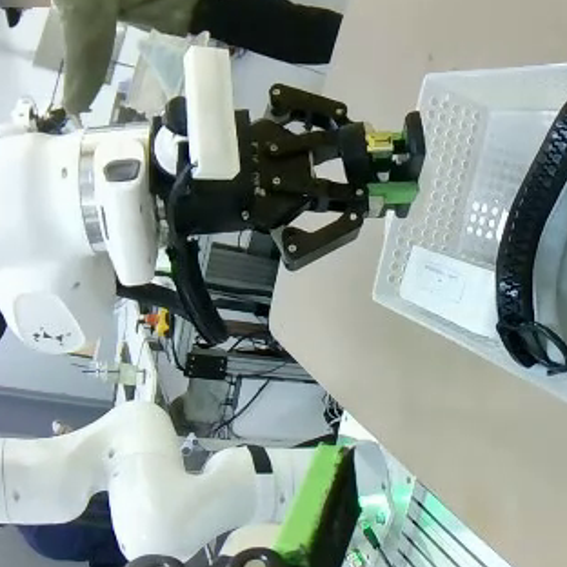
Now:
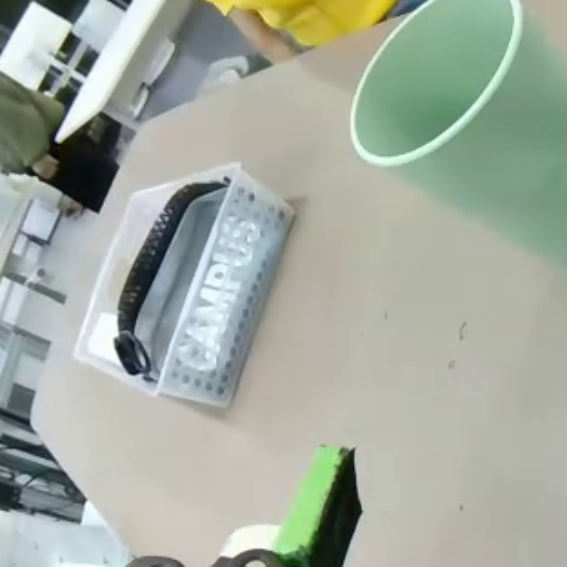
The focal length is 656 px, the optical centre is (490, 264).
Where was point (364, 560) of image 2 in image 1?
out of view
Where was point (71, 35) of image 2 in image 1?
out of view
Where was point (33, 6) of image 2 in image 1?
out of view
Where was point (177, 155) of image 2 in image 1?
[444, 9]
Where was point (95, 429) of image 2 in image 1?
[389, 365]
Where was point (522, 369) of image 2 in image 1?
out of view
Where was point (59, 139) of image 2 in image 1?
out of view
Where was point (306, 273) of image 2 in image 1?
out of view
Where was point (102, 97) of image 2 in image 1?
out of view
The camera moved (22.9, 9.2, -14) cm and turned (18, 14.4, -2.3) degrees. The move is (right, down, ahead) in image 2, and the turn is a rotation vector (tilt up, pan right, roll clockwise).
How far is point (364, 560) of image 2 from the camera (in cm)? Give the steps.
Match in image 1: out of view, so can't triangulate
Estimated depth ~ 37.5 cm
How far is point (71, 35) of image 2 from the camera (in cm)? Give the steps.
Match in image 1: out of view, so can't triangulate
Estimated depth ~ 429.8 cm
